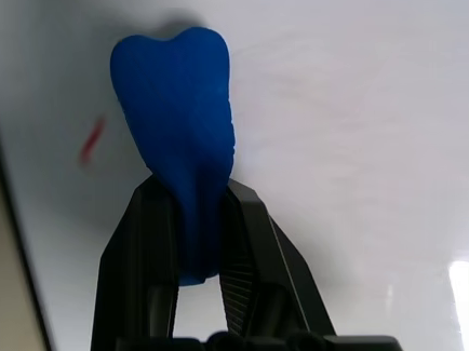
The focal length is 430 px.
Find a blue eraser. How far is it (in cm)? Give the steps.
Position in the image: (171, 84)
Edges: (166, 40), (200, 282)
Apparent span = √((200 - 166)² + (282 - 40)²) = 244 px
True span ≈ 6.8 cm
Distance from the camera = focal length × true span / apparent span = 430 × 6.8 / 244 = 12.0 cm
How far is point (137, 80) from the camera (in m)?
0.12
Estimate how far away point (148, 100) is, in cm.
11.7
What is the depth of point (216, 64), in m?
0.12
